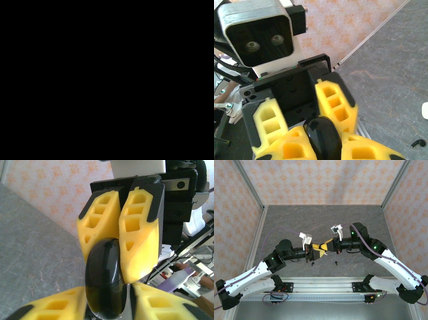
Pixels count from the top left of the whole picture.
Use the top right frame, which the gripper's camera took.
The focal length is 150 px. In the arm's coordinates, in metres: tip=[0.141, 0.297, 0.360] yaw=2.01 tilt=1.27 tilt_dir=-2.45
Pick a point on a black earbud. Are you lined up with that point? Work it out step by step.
Black earbud: at (418, 143)
Going straight down, the gripper lands at: (330, 137)
Gap right in the picture ≈ -0.002 m
Gap up in the picture ≈ 0.088 m, ignoring height (the point only appears below the landing spot because of the viewpoint)
Picture right, in the arm's axes = (cos(yaw), sin(yaw)) = (cos(2.01), sin(2.01)) = (-0.425, 0.905)
Picture up, in the arm's axes = (-sin(yaw), cos(yaw)) = (-0.905, -0.425)
Move = gap right × picture right + gap up × picture up = -0.002 × (-0.425, 0.905) + 0.088 × (-0.905, -0.425) = (-0.079, -0.039) m
Target = tip + move = (0.141, 0.297) + (-0.079, -0.039) = (0.062, 0.258) m
Length of the move = √((-0.079)² + (-0.039)²) = 0.088 m
Lined up (within 0.02 m)? 0.088 ≥ 0.02, so no
